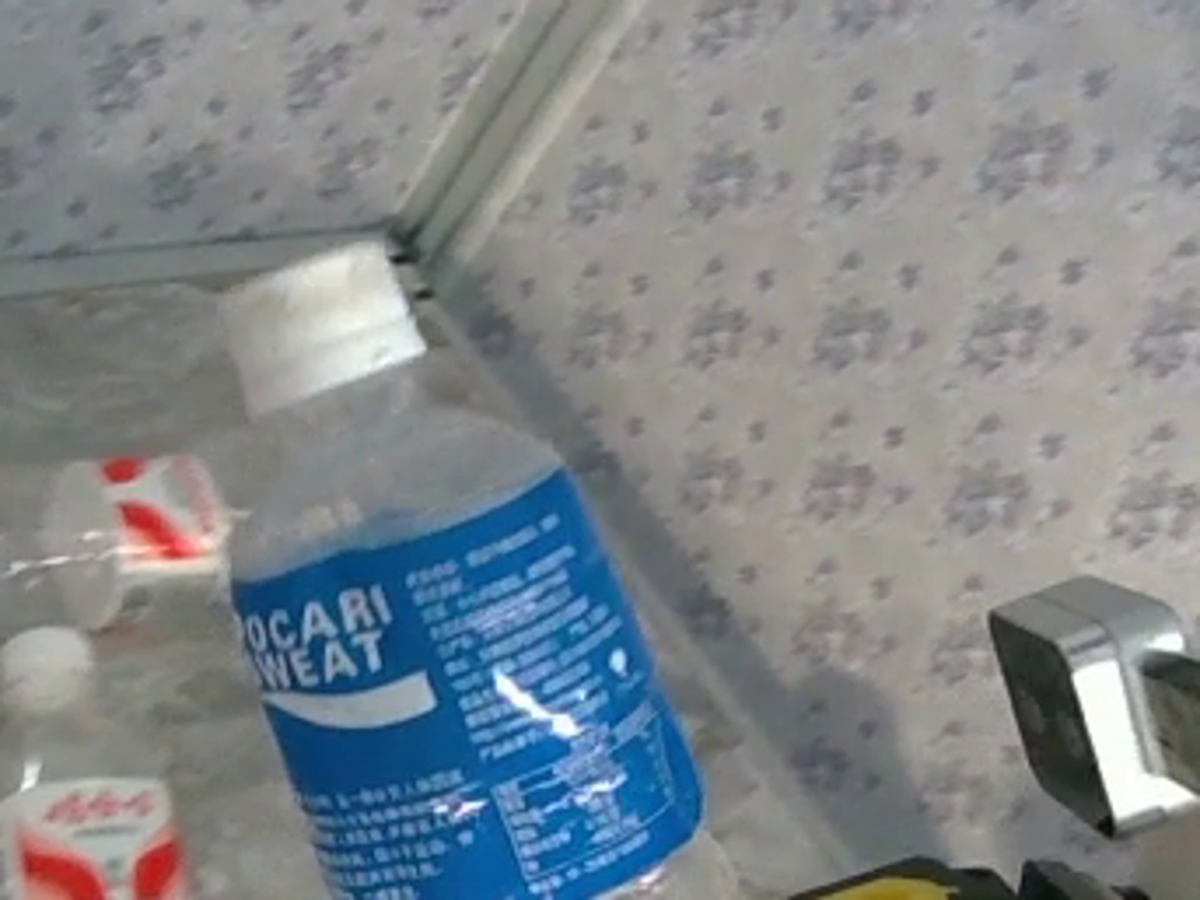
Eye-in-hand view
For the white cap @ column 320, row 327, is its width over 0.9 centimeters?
Yep.
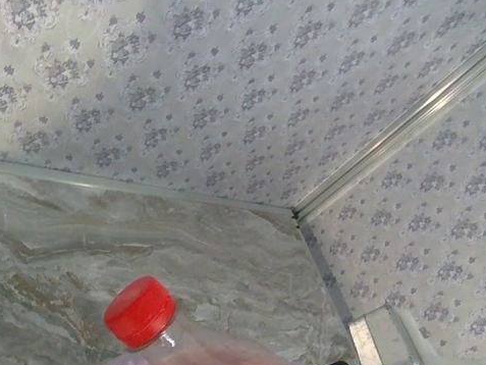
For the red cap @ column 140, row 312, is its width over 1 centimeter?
Yep.
